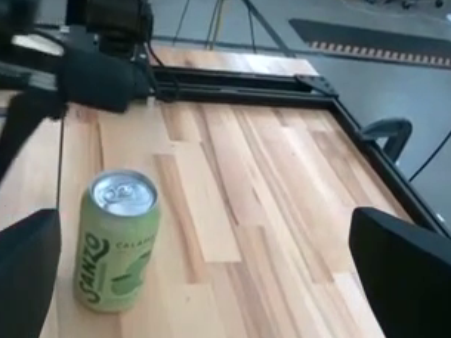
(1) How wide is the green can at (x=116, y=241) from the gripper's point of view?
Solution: 6.2 cm
